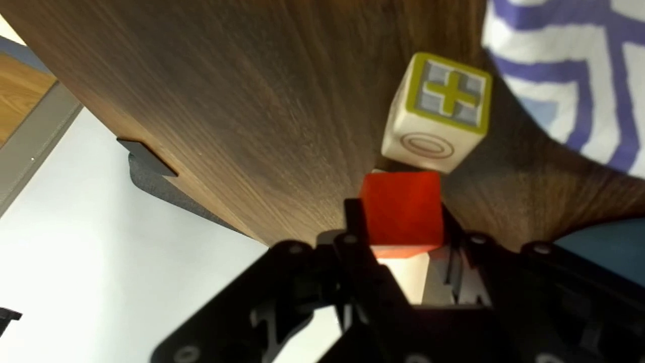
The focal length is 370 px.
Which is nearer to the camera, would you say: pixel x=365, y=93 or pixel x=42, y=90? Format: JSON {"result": "pixel x=365, y=93"}
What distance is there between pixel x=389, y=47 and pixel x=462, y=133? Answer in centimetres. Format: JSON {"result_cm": 4}
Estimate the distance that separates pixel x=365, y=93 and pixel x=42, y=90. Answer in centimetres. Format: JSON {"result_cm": 181}
